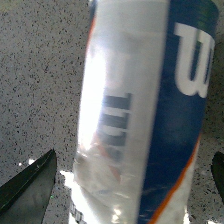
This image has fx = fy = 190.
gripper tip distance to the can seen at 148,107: 4 centimetres
